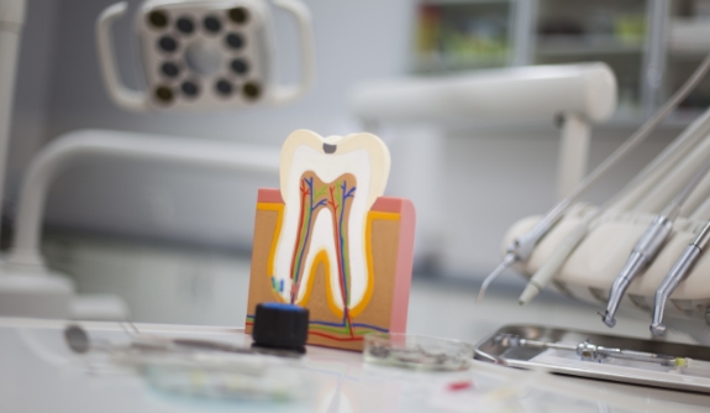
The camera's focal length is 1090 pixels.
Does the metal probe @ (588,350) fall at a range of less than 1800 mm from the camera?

yes

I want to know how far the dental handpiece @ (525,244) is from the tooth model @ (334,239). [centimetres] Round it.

roughly 21 cm

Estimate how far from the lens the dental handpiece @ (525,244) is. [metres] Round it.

roughly 0.99 m

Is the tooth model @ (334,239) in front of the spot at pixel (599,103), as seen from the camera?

yes

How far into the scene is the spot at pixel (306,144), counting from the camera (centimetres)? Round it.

roughly 89 cm

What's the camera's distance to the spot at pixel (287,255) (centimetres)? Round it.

roughly 87 cm

